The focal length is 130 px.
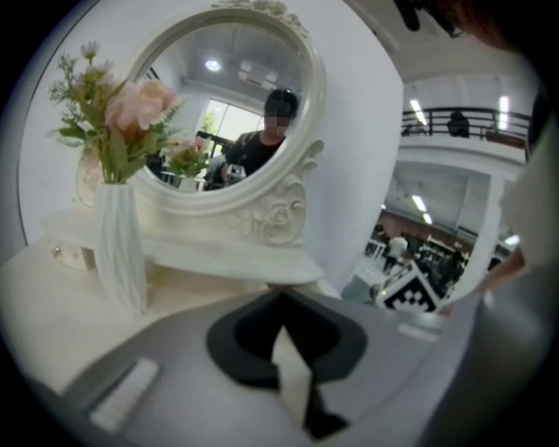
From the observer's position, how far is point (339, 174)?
0.42m

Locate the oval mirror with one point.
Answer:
[223,104]

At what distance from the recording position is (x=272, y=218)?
0.32 metres

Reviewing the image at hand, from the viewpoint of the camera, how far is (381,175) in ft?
1.68

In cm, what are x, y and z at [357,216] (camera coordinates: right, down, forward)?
(33.5, -2.8, 52.9)

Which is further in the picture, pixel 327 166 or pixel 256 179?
pixel 327 166

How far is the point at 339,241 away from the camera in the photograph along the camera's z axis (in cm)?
53.2

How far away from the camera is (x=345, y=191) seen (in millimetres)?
455

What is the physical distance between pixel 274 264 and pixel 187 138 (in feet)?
1.47

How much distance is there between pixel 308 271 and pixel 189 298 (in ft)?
0.88

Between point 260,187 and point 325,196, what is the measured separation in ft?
0.79

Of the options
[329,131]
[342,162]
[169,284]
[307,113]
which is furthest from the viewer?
[342,162]

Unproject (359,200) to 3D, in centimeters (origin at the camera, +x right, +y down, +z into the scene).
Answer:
(32.9, -9.7, 50.2)

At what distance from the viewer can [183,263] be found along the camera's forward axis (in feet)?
0.64

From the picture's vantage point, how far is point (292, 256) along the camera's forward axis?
0.36 metres

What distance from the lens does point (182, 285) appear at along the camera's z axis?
234 mm

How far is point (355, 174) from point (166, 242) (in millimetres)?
619

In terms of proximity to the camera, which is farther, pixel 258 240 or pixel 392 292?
pixel 258 240
